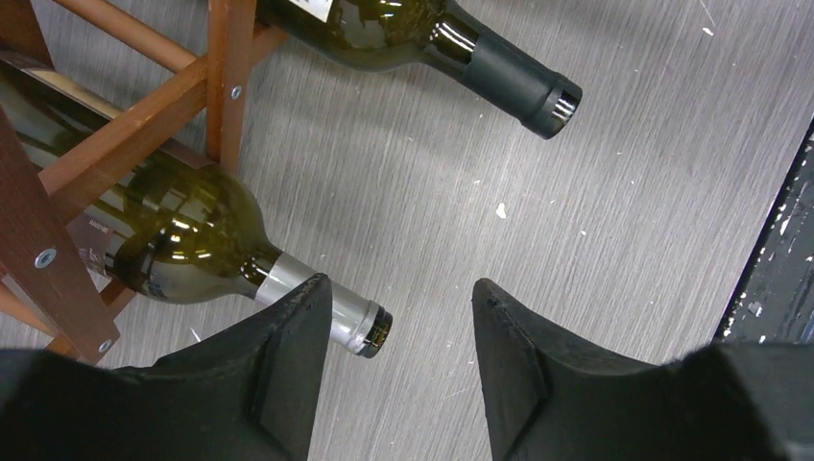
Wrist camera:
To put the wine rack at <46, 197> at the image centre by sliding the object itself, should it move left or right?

Right.

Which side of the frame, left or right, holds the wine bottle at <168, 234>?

Left.

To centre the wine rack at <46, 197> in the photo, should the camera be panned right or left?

Left.

